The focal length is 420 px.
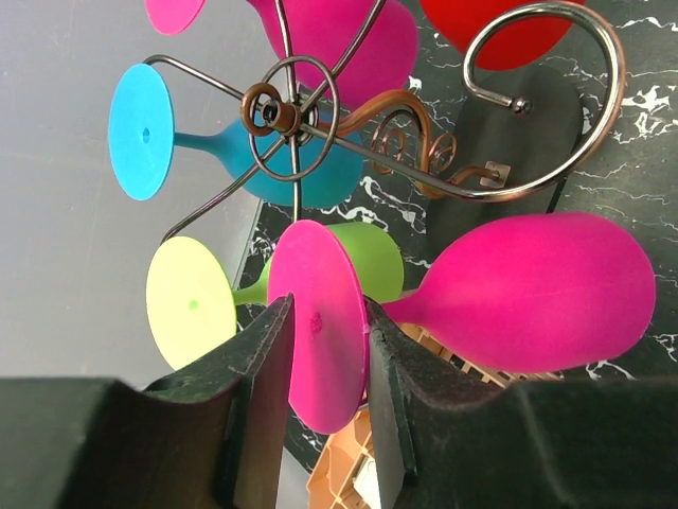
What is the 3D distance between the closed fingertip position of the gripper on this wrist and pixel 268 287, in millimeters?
33

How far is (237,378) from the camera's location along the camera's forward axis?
0.257ft

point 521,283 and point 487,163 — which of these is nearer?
point 521,283

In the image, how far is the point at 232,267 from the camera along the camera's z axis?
0.726m

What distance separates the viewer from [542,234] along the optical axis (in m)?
0.188

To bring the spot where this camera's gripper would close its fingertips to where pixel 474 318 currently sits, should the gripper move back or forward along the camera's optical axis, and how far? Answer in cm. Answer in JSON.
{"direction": "forward", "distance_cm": 2.4}

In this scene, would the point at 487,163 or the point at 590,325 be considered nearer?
the point at 590,325

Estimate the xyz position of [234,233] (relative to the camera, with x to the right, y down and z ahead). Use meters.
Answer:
(-0.163, -0.039, 0.701)

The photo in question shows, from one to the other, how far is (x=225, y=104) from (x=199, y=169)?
0.325ft

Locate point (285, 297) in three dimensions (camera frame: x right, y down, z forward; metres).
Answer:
(-0.016, 0.014, 0.146)

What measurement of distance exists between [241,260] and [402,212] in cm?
32.2

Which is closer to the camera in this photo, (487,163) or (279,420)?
(279,420)

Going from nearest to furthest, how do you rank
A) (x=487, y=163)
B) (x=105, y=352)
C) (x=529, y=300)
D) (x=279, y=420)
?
(x=279, y=420) < (x=529, y=300) < (x=487, y=163) < (x=105, y=352)

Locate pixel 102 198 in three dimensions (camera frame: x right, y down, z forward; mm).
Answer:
(-296, -75, 533)

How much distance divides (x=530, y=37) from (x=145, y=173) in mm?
237

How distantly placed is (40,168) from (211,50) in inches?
9.94

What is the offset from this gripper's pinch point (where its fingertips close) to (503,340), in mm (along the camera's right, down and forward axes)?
(74, 16, 25)

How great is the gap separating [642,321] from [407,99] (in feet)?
0.550

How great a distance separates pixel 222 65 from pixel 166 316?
1.467ft

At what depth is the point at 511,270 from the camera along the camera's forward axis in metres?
0.177

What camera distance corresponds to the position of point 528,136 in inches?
15.92

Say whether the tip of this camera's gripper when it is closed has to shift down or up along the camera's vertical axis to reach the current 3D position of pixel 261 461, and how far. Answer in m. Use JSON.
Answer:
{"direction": "down", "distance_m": 0.023}

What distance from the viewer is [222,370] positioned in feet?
0.274

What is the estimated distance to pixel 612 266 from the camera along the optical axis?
18.3 centimetres

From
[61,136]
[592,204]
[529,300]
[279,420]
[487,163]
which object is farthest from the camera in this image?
[61,136]

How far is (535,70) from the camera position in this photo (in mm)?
399

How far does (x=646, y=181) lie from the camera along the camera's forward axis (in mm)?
360
